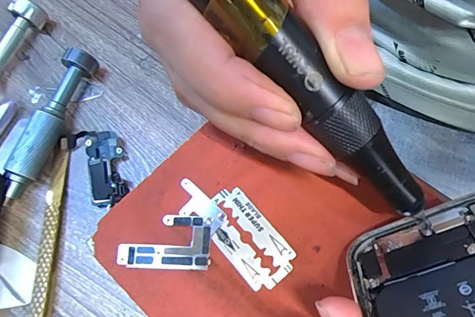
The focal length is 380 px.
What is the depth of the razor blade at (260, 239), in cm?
15.3
